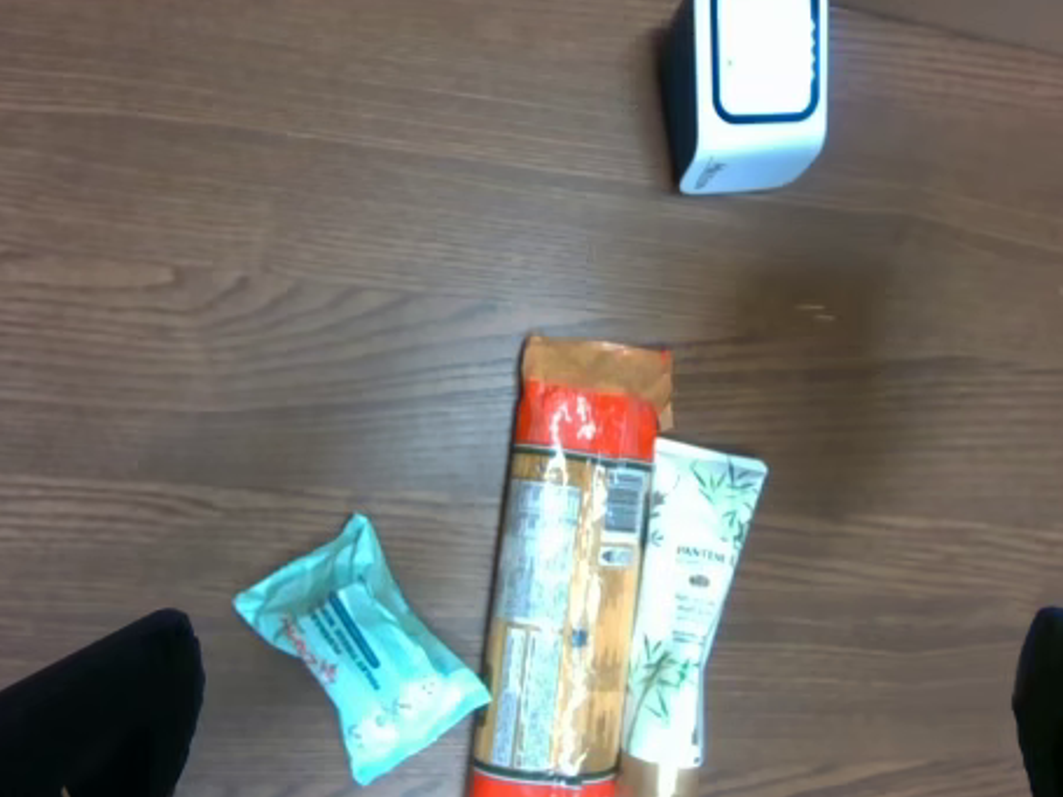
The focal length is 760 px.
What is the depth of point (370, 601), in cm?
41.5
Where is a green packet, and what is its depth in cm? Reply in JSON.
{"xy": [330, 613], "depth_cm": 40.4}
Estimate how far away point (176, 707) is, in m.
0.092
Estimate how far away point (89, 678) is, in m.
0.078
